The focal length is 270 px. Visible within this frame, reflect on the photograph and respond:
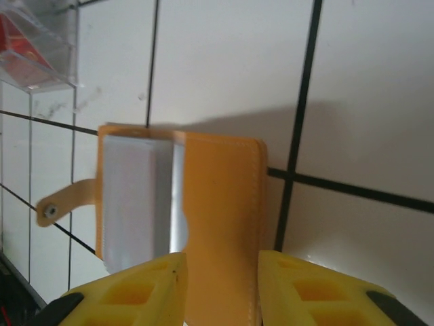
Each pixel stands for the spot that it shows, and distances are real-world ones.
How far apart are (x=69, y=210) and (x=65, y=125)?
0.090 m

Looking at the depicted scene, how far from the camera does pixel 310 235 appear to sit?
113 millimetres

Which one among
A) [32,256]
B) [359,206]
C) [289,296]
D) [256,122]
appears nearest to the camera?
[289,296]

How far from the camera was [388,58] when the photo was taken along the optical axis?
0.093m

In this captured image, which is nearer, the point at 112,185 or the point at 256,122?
the point at 256,122

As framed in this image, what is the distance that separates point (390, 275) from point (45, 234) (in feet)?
1.018

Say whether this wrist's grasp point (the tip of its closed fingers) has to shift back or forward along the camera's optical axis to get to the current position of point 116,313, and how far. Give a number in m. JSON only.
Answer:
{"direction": "back", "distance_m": 0.035}

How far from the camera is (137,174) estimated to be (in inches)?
6.26

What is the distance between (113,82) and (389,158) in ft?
0.583

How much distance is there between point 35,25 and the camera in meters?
0.205

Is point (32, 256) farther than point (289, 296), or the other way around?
point (32, 256)

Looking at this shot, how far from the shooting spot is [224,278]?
4.91 inches

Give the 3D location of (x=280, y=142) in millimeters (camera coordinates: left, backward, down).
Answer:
(-28, -119, -10)

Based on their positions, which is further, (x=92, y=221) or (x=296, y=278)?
(x=92, y=221)

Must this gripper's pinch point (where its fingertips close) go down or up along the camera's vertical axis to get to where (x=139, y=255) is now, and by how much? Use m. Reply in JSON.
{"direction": "down", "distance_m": 0.020}

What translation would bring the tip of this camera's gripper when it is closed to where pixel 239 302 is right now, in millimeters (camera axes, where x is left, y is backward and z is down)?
(-8, -26, 27)

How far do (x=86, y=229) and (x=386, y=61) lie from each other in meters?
0.236

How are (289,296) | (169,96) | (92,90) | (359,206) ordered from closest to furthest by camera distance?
(289,296) → (359,206) → (169,96) → (92,90)

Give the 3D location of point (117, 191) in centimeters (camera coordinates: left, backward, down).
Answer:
(6.5, -17.4, 1.6)

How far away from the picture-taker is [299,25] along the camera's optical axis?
111 mm

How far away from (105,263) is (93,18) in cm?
18.4

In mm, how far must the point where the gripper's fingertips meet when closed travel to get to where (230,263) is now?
31

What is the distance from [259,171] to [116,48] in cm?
14.6

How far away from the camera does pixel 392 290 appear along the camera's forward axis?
96 millimetres

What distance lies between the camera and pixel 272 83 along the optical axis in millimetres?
120

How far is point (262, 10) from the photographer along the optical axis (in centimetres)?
12.1

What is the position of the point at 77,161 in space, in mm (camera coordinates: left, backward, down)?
(122, -232, -4)
